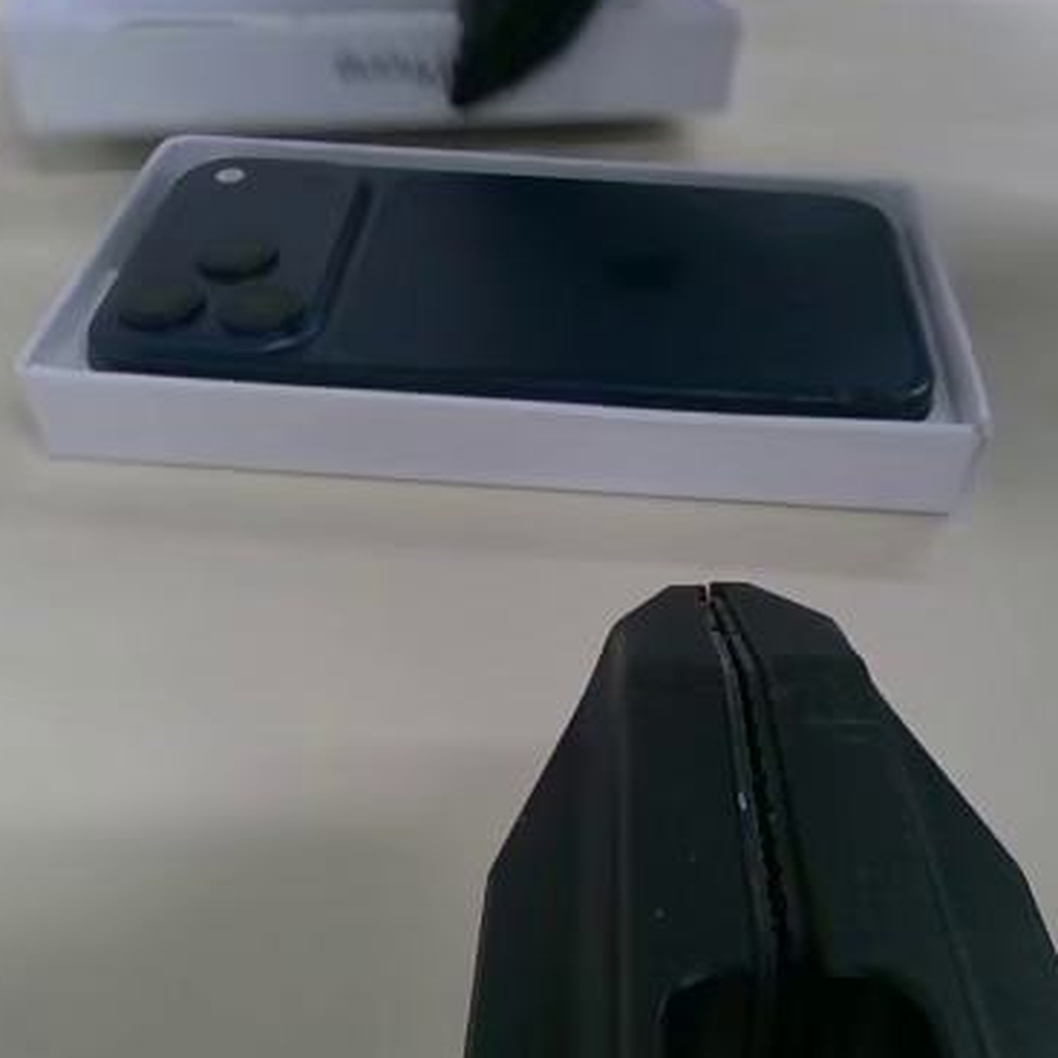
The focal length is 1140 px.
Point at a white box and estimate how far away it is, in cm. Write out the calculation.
Location: (500, 439)
Opposite edges: (66, 292), (969, 352)
Size in the image = √((969 - 66)² + (352 - 292)²) = 905 px
Physical size ≈ 15.4 cm
Depth = focal length × physical size / size in the image = 1140 × 15.4 / 905 = 19.4 cm
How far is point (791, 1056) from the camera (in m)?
0.06
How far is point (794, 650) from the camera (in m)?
0.08
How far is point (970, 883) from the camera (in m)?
0.06
